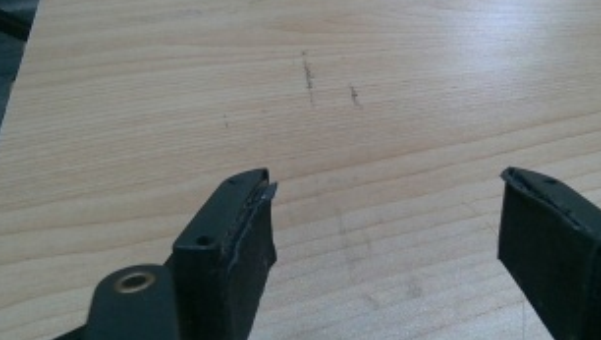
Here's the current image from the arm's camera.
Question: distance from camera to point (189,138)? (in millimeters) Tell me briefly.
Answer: It's 205 mm away.

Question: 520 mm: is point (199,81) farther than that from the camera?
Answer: Nope

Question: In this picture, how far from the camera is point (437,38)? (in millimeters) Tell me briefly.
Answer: It's roughly 233 mm from the lens.

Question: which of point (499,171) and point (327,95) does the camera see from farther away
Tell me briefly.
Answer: Point (327,95) sits farther back.

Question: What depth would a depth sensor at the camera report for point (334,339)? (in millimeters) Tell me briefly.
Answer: 146 mm from the camera.

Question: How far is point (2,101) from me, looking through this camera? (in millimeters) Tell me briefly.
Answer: Around 1146 mm.

